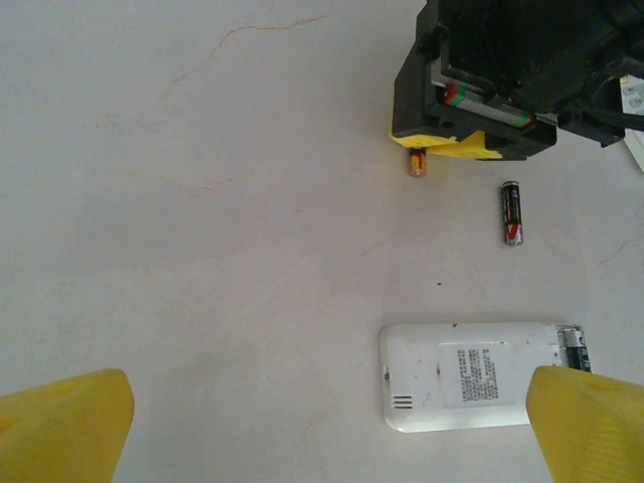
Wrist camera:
the spot at pixel column 518, row 82 vs the spot at pixel column 204, row 341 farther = spot at pixel column 204, row 341
the spot at pixel column 445, row 129 vs the spot at pixel column 401, row 190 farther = spot at pixel column 401, row 190
the spot at pixel column 11, row 371 depth value (centimeters) = 17.5
depth at the spot at pixel column 79, row 326 (centimeters) = 18.6
the spot at pixel column 86, row 233 depth (centimeters) = 19.9
